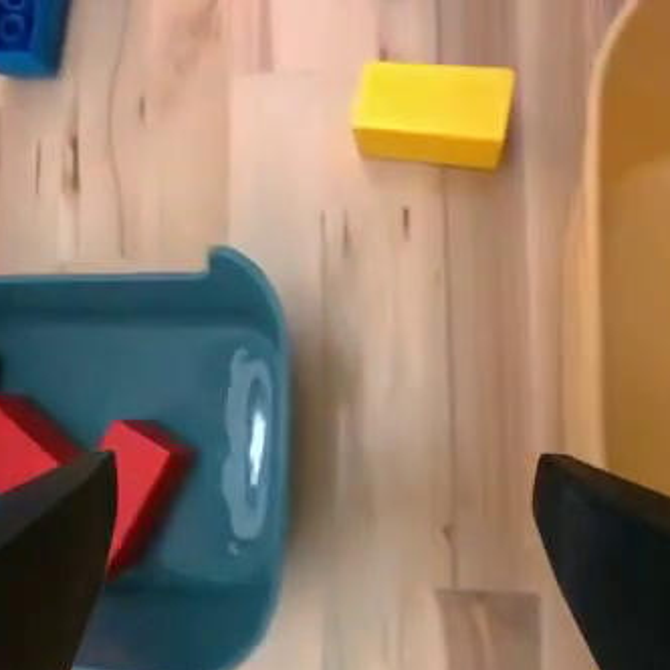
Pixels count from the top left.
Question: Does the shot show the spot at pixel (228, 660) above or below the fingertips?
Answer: In the shot, the spot at pixel (228, 660) is below the fingertips.

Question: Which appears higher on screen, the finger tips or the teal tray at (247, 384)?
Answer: The teal tray at (247, 384) is higher in the photo.

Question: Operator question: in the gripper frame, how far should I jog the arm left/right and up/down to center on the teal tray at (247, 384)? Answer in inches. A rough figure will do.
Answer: It's 1 inch left and 2 inches down in the gripper's frame.

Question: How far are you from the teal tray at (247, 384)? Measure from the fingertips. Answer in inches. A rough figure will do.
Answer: 7 inches, roughly.

